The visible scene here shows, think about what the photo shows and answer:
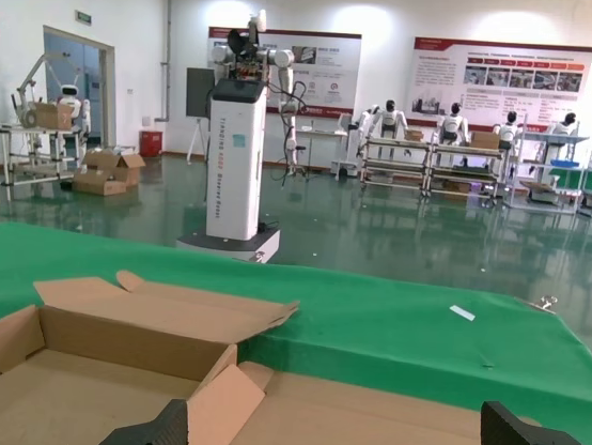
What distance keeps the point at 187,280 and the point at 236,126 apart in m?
1.89

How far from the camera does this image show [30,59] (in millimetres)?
5179

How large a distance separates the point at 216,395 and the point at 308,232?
11.549 ft

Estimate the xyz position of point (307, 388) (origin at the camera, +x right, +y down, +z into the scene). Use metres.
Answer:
(0.012, 0.183, 0.454)

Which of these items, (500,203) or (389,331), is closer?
(389,331)

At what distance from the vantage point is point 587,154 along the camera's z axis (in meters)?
5.55

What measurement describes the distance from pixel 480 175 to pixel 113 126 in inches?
213.61

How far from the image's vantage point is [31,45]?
17.005 feet

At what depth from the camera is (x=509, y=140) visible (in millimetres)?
5527

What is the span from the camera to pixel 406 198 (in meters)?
5.58

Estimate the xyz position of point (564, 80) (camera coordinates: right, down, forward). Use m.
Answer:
(3.827, -2.015, 5.908)

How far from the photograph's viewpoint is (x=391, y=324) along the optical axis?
59.7 centimetres

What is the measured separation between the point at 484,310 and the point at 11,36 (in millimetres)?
6033

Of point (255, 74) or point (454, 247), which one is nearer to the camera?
point (255, 74)

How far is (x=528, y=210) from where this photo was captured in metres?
5.46

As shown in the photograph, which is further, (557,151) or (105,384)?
(557,151)

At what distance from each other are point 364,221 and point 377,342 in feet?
12.64

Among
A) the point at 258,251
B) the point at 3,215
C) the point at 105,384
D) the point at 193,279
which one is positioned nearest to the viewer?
the point at 105,384

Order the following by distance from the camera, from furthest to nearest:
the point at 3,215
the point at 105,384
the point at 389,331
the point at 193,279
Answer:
the point at 3,215, the point at 193,279, the point at 389,331, the point at 105,384

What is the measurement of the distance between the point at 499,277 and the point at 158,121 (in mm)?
6004

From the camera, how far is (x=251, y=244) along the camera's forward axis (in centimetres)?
260.5

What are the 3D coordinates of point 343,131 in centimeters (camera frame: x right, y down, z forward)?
(73.7, -140.7, 651.5)

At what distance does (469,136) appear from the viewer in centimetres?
603.9
